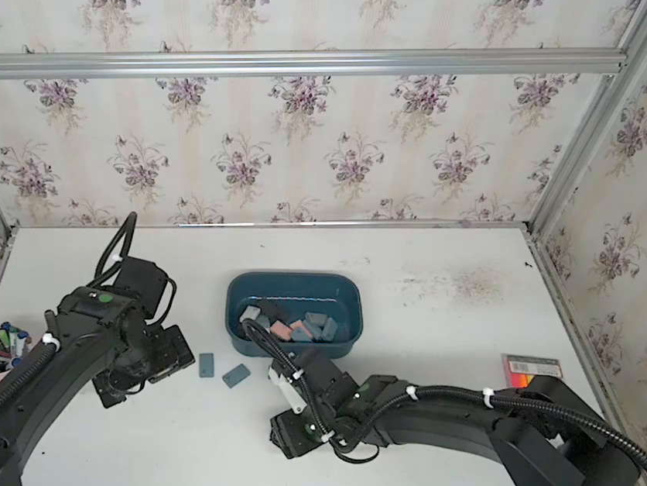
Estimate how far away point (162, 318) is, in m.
0.743
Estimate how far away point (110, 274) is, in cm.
69.8
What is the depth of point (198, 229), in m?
1.246
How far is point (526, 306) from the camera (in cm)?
110.2
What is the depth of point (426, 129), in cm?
110.4
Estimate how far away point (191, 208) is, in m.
1.221
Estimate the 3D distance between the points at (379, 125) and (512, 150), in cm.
27.6
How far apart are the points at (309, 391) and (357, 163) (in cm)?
59.9
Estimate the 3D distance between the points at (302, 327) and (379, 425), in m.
0.408
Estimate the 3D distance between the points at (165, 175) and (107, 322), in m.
0.628
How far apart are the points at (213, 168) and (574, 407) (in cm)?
82.3
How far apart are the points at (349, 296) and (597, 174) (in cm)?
53.3
